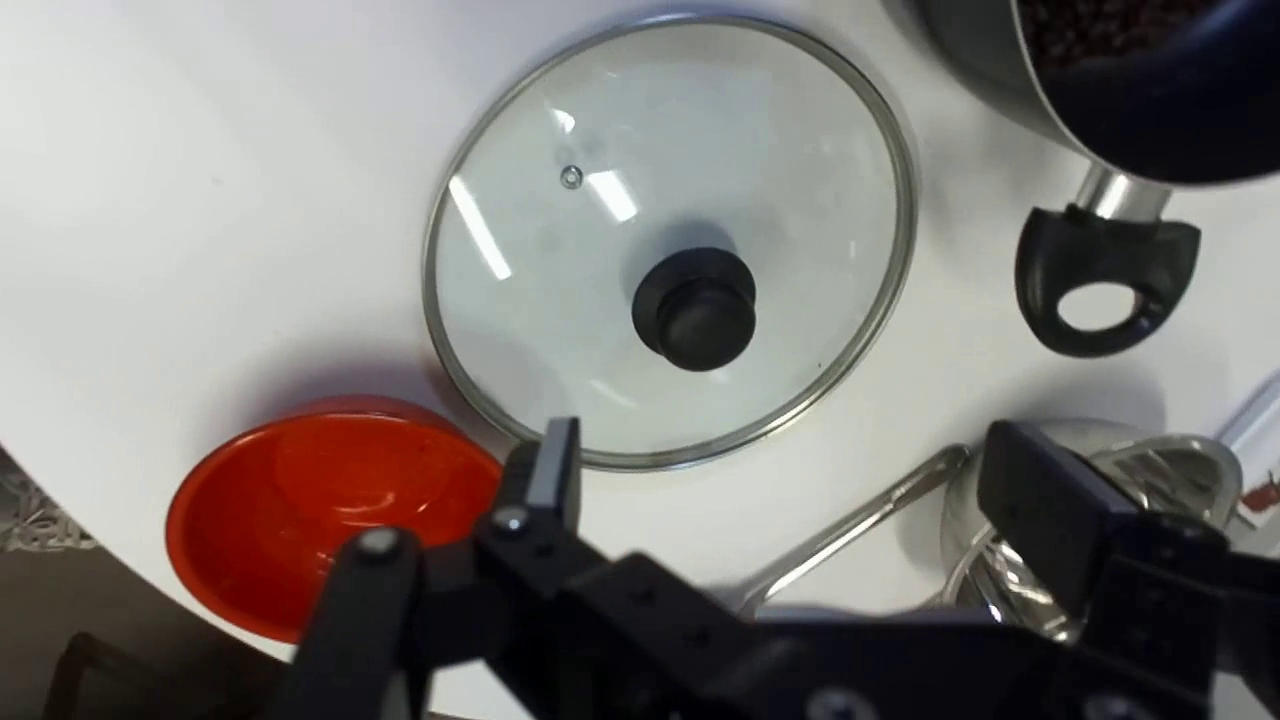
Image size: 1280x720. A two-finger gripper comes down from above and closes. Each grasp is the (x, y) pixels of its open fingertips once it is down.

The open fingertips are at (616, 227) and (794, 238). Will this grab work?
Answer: No

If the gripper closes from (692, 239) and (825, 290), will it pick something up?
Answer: No

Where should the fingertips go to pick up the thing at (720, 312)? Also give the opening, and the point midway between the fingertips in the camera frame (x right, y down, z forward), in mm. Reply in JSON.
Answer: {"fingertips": [[613, 334], [765, 249]], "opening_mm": 82, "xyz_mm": [23, -32, 348]}

